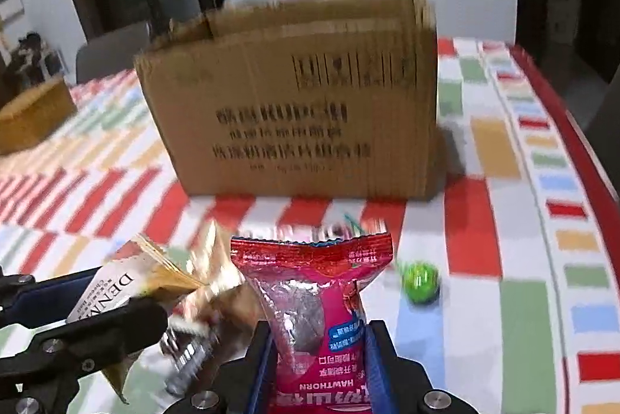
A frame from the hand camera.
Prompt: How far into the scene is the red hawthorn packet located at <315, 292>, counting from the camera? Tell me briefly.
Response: Somewhere near 11 centimeters.

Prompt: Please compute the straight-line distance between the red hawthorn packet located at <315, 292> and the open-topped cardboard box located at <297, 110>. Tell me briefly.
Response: Just about 18 centimeters.

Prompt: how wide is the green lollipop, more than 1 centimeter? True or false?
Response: True

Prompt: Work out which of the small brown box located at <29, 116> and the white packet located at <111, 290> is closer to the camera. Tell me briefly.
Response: The closer one is the white packet.

